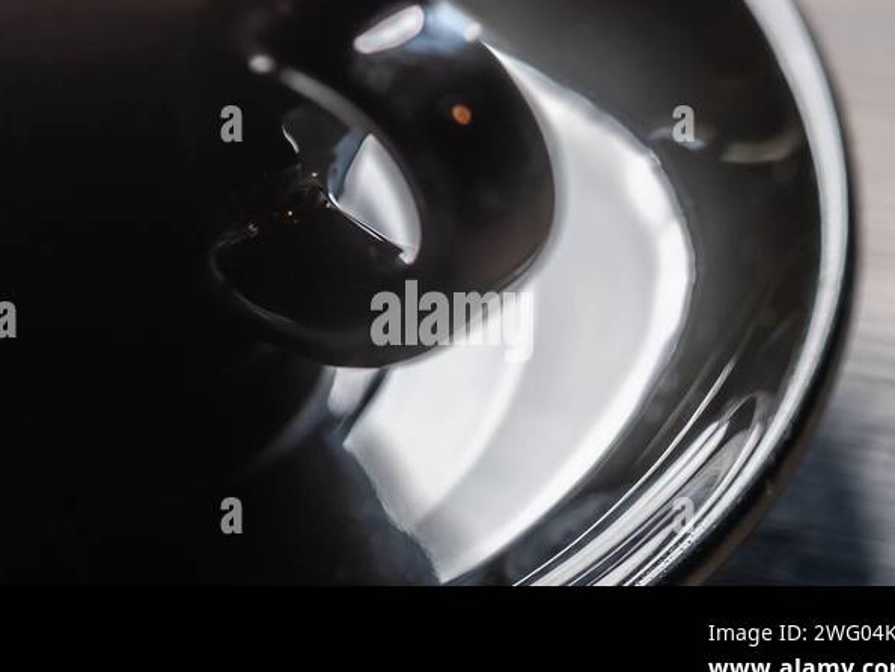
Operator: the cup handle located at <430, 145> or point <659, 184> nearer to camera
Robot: cup handle located at <430, 145>
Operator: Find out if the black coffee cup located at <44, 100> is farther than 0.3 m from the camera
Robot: no
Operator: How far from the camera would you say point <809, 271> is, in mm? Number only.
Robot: 211
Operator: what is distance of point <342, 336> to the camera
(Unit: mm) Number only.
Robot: 202
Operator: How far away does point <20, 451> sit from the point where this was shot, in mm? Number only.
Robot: 218
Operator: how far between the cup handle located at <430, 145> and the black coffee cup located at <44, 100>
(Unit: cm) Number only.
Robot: 2.4
